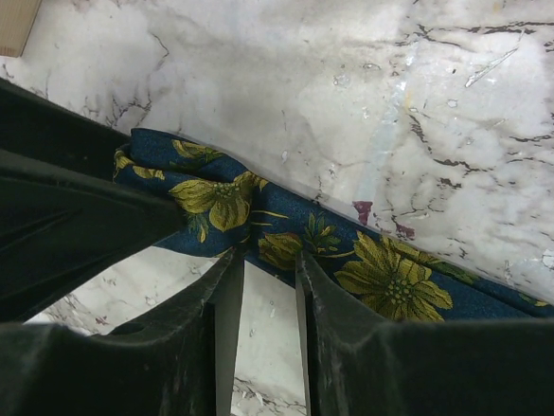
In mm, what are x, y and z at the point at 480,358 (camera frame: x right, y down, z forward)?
(18, 13, 31)

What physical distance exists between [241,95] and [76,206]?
0.08 meters

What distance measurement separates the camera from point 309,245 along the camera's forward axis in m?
0.14

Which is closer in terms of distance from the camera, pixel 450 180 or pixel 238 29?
pixel 450 180

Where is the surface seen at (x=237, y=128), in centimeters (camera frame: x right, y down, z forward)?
(-1.7, -3.5, 16.3)

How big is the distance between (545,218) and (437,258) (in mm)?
34

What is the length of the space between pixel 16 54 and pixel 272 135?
0.20 m

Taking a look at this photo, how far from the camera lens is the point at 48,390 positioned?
3.4 centimetres

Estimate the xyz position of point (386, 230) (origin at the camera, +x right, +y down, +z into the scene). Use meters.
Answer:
(0.040, 0.008, 0.136)

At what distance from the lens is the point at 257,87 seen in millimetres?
154

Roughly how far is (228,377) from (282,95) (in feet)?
0.34

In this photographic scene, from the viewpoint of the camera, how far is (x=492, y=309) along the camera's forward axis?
11.2 cm

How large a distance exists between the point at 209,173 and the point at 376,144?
6.6 cm

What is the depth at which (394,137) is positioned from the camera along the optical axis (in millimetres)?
128

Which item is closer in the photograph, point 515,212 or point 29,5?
point 515,212

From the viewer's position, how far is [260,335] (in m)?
0.18

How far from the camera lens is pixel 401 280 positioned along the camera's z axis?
0.12 meters

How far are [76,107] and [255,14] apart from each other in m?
0.13

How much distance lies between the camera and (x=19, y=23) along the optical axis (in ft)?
0.73

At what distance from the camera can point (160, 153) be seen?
15.2 cm

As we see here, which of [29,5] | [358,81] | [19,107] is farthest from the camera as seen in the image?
[29,5]

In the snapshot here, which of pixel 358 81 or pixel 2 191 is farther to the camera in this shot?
pixel 358 81

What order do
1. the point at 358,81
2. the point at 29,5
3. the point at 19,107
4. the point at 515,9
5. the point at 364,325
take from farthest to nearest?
the point at 29,5 → the point at 19,107 → the point at 358,81 → the point at 515,9 → the point at 364,325
